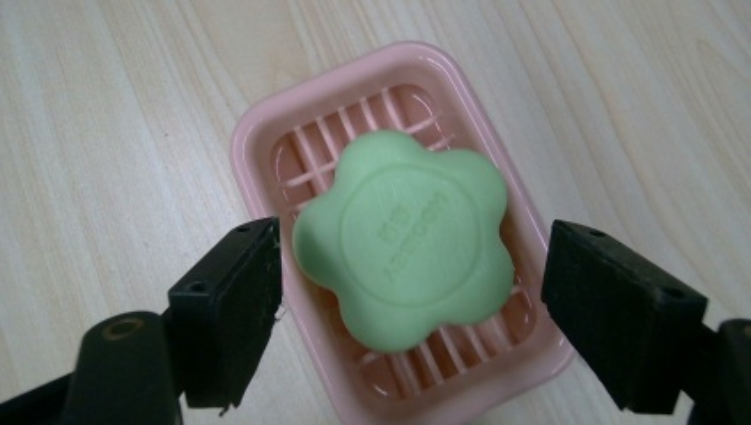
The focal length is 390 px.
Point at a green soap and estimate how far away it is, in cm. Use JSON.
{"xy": [397, 243], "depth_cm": 10.5}
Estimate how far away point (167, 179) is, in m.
0.160
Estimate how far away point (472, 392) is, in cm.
12.0
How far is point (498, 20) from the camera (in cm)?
16.6
